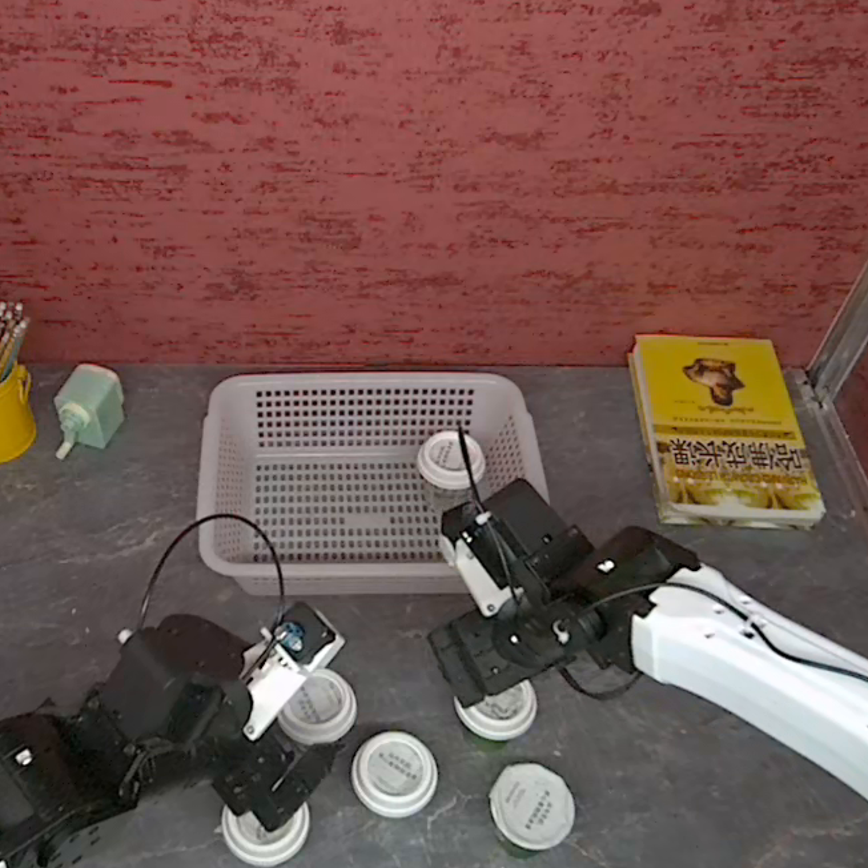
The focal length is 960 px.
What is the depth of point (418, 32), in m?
0.924
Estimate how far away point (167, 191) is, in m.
1.066
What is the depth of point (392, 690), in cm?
95.7
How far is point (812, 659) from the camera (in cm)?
51.3
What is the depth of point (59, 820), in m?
0.508
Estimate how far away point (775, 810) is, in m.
0.887
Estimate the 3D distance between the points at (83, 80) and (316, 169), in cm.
25.2
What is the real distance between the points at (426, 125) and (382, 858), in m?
0.714
